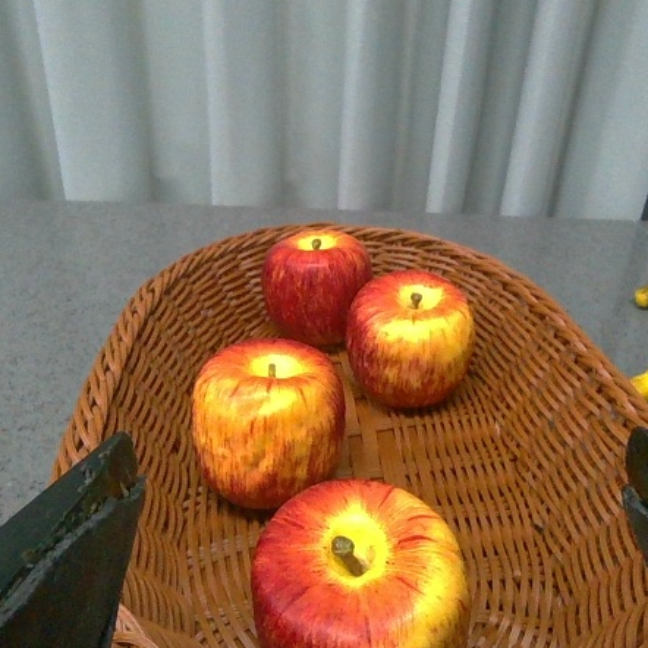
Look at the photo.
L/R of the brown wicker basket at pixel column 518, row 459 w.r.t. gripper - right
fingertips → the round red-streaked apple at pixel column 358, row 566 - 8.7 centimeters
approach-axis distance from the jaw tips to the brown wicker basket - 14.2 centimeters
